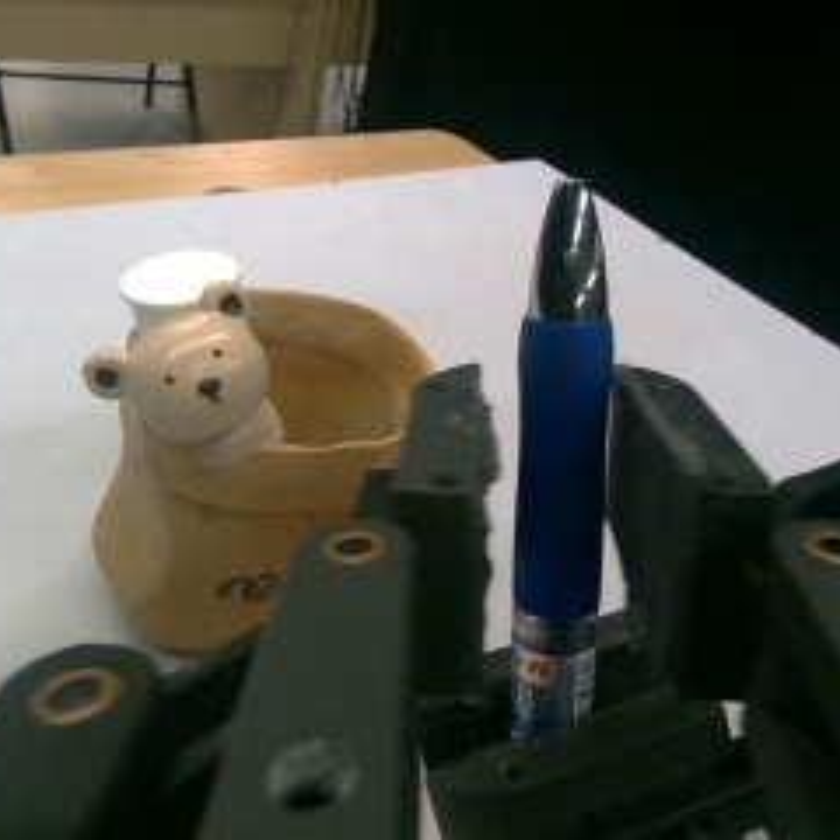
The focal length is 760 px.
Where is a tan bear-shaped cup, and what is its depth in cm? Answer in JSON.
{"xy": [218, 474], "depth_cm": 16.7}
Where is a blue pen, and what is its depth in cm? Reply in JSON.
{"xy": [561, 460], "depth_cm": 10.3}
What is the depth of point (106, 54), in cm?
144.5
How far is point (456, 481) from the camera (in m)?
0.081
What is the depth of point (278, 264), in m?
0.375
